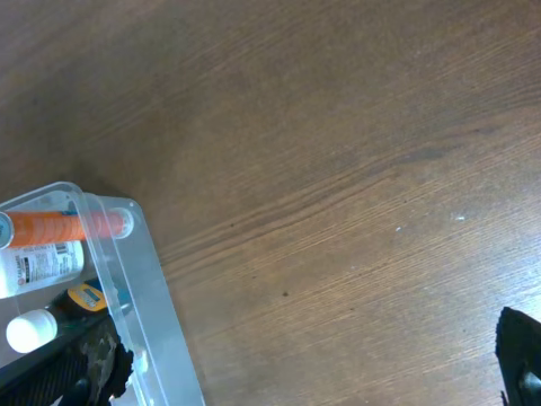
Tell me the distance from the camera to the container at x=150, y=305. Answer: Maybe 35.7 centimetres.
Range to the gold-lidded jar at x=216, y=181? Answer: No gold-lidded jar in view, so I can't say.
